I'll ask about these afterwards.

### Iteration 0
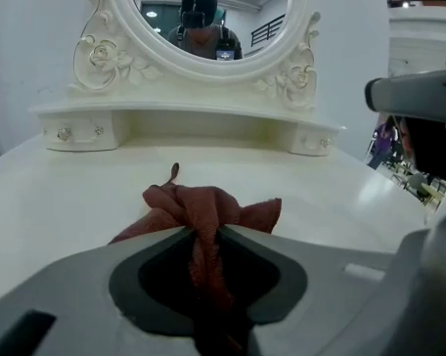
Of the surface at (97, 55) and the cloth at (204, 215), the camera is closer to the cloth at (204, 215).
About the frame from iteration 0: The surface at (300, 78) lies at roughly 34cm from the camera.

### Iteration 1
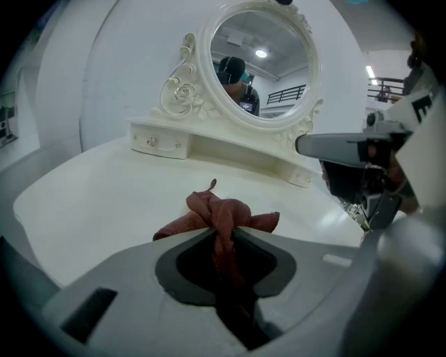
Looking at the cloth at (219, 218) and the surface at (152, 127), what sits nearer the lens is the cloth at (219, 218).
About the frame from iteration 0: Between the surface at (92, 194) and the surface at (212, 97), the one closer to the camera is the surface at (92, 194).
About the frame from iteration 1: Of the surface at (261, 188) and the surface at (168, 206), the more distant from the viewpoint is the surface at (261, 188).
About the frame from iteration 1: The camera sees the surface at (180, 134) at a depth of 24cm.
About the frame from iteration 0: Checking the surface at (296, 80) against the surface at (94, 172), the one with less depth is the surface at (94, 172).
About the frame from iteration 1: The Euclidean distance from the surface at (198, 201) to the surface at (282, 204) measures 22cm.
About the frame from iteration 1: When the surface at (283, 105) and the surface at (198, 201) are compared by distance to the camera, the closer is the surface at (198, 201).
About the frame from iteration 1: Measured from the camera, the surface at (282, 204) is 25cm away.
